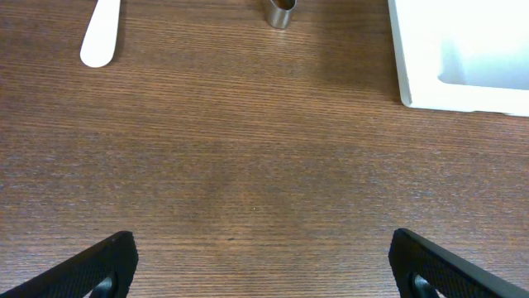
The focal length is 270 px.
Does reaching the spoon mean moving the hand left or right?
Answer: For the spoon, it's left.
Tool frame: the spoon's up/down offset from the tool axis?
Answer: Looks like 5.5 cm up.
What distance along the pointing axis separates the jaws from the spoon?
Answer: Estimated 13.4 cm.
